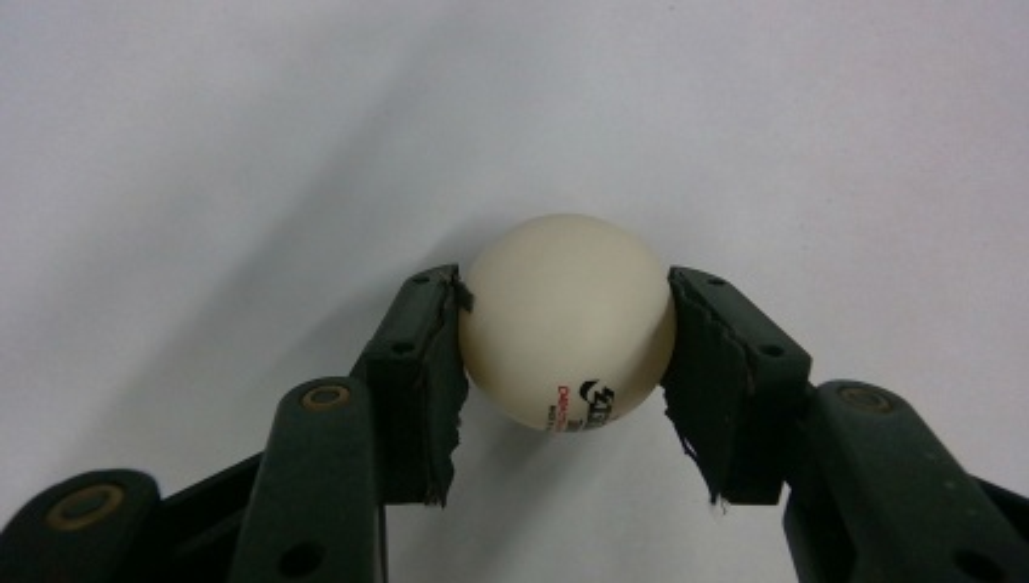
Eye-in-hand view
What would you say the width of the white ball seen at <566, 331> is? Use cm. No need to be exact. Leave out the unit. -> 3
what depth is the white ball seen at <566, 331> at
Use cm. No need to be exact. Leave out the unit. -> 7
